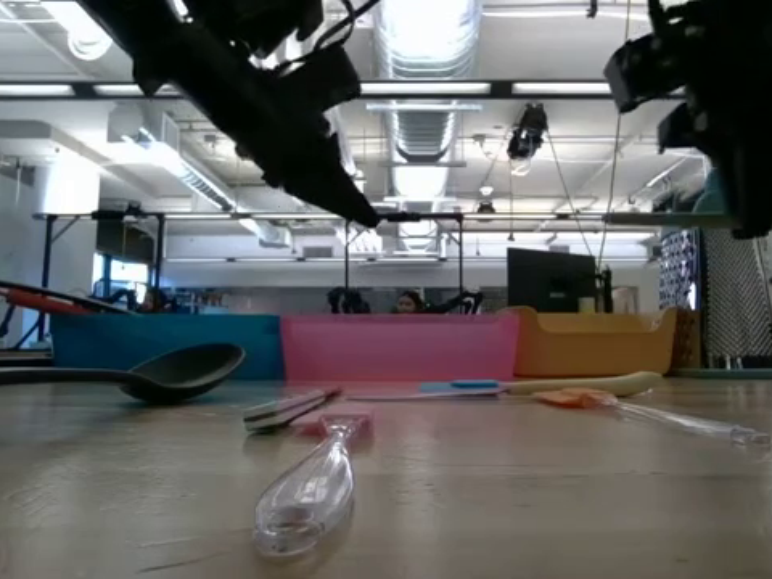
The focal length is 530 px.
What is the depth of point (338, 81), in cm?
40.6
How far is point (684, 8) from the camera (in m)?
0.284
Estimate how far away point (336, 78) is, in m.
0.405
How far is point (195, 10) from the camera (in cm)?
41.2
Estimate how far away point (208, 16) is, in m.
0.406
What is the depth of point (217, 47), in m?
0.394
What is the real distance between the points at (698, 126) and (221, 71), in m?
0.340
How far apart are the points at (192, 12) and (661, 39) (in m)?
0.342
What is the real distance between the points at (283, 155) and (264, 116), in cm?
7.8
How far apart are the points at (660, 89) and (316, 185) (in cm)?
24.5
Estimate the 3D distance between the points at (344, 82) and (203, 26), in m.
0.113
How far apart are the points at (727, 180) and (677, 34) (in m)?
0.099
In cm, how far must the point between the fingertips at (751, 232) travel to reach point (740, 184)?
3.1
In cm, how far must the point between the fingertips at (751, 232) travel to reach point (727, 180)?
3.5
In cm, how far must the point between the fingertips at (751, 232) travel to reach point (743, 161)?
4.6
